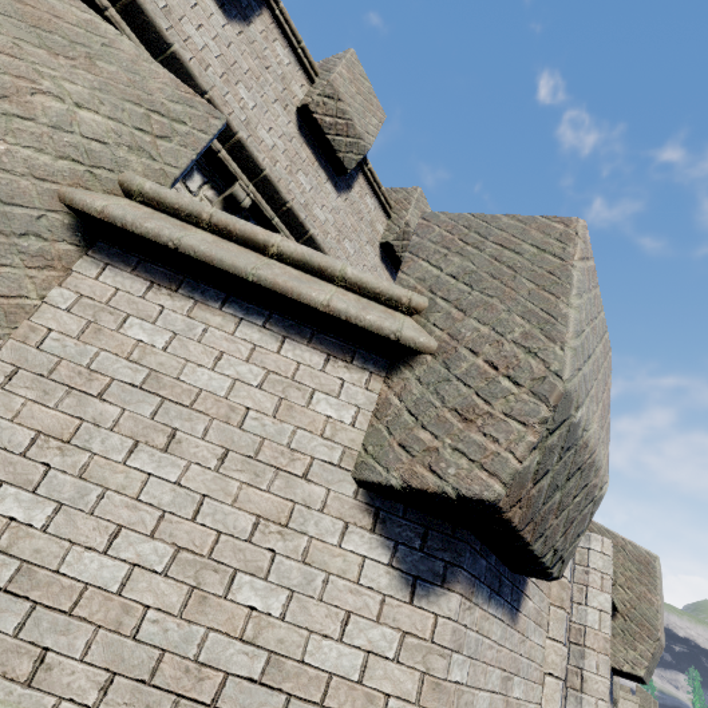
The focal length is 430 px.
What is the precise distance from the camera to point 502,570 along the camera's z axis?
2590 mm

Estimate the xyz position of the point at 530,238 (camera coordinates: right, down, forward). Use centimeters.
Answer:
(109, -70, 261)

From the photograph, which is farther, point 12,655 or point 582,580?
point 582,580

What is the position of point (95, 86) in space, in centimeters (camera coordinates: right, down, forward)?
(-152, -158, 262)

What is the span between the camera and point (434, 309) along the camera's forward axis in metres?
2.67

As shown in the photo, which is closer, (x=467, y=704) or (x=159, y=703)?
(x=159, y=703)

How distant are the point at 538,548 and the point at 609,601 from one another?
4811mm

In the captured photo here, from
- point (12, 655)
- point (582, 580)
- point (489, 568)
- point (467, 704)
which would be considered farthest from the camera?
point (582, 580)

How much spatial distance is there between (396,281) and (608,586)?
5.56 m

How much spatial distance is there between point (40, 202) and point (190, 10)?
17.0 ft

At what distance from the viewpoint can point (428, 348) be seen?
2.46 m

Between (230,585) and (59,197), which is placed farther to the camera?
(59,197)

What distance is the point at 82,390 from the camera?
7.09 feet

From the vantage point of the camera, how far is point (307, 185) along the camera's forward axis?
7.55 metres

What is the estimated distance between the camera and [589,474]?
95.8 inches

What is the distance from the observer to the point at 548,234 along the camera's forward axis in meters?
2.55

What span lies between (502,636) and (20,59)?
4197mm

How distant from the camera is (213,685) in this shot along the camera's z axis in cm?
172

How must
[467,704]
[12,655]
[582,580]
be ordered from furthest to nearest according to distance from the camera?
[582,580], [467,704], [12,655]

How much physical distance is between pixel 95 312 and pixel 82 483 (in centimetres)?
92

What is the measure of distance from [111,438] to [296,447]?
0.88 metres

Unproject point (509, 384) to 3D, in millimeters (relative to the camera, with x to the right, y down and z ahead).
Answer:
(759, 152, 2055)

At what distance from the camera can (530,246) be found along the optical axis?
8.41ft
